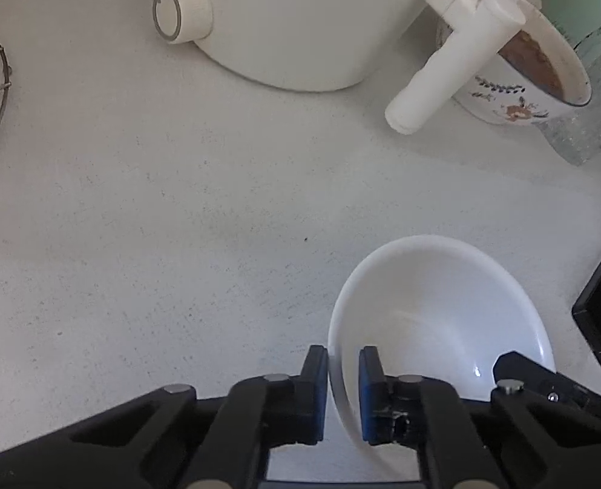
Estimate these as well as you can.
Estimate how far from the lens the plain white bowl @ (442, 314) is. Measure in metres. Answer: The depth is 0.21 m.
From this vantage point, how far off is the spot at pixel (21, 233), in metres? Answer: 0.19 m.
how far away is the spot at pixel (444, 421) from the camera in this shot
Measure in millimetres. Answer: Roughly 81 mm from the viewpoint.
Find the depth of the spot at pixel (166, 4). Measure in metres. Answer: 0.23 m from the camera.
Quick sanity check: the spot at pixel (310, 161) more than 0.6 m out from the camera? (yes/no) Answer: no
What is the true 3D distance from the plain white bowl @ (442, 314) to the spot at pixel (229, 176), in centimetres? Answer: Estimated: 13 cm.
